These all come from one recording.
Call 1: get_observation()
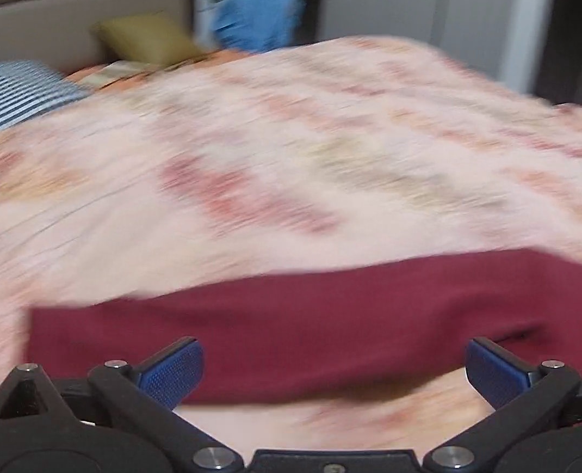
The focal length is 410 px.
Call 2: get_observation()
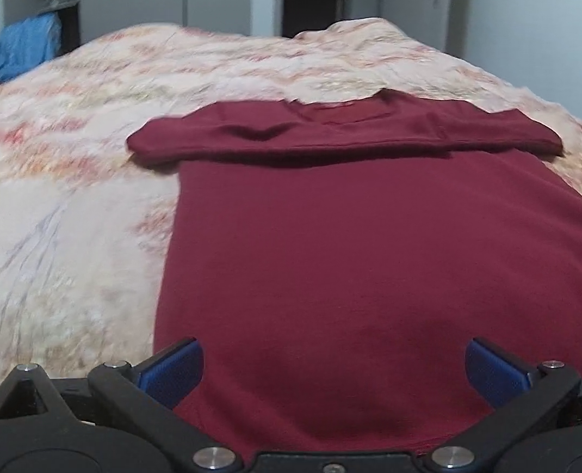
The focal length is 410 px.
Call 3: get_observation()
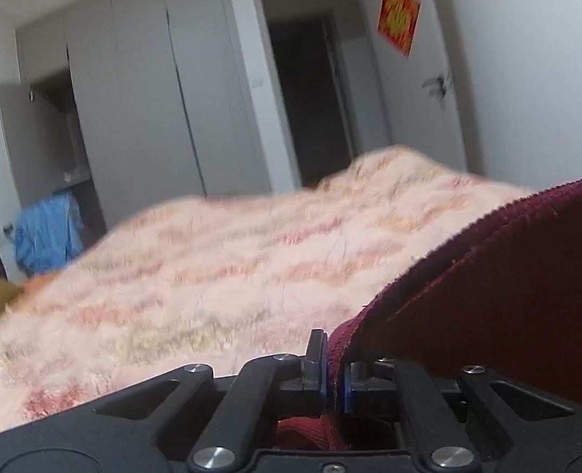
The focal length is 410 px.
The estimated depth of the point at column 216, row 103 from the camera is 274cm.
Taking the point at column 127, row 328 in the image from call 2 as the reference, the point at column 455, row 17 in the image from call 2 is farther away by 216cm.
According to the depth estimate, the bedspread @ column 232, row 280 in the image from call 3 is 89cm from the camera.
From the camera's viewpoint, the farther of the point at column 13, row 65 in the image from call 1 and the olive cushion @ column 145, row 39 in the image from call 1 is the olive cushion @ column 145, row 39 in the image from call 1.
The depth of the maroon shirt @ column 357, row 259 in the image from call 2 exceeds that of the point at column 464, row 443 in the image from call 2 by 19cm.
